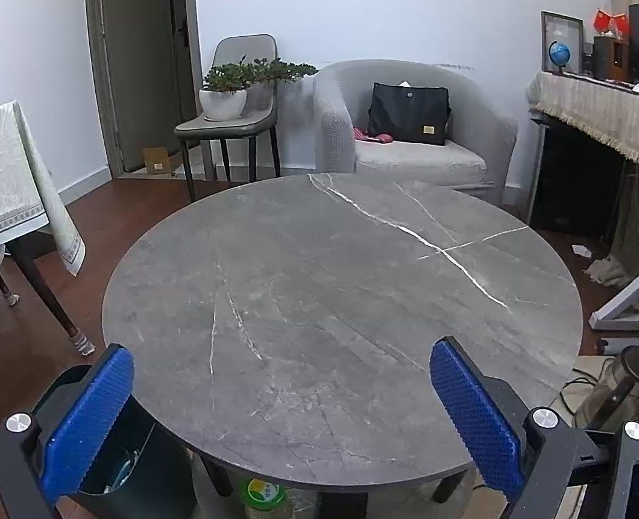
> What's the depth of the round grey table located at 342,300 in this frame?
Approx. 313 mm.
> Which of the spot at 155,409 or the spot at 20,170 is the shorter distance from the camera?
The spot at 155,409.
> Between the spot at 20,170 and the round grey table located at 342,300, what's the distance?
Approx. 724 mm.
> The spot at 391,402: less than 350 mm from camera?
Yes.
> What distance separates the spot at 521,105 from the spot at 527,228?
Approx. 1488 mm.
> Please determine how far apart the spot at 391,402 and the spot at 155,409 are.
Approx. 151 mm.
> Is the distance from the camera to the spot at 138,205 greater than the distance to the spot at 49,263?
Yes.
> Does the camera see the spot at 527,228 at a greater distance than the spot at 521,105?
No.
